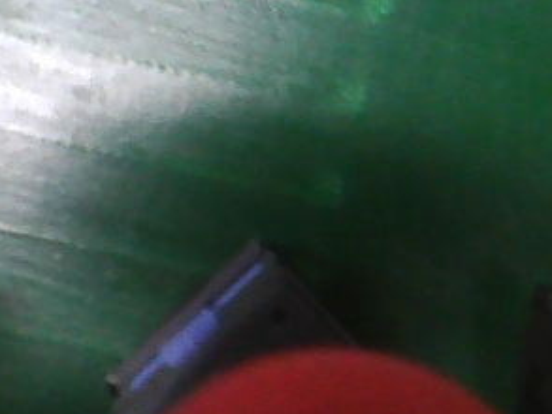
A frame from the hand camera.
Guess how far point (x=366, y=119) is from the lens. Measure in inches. around 5.8 inches
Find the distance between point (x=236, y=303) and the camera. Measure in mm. around 139 millimetres
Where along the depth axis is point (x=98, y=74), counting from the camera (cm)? around 14.4 centimetres
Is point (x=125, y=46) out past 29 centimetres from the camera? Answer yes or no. no
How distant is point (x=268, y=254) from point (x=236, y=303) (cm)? around 0.9 centimetres
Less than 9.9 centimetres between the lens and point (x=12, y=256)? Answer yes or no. no
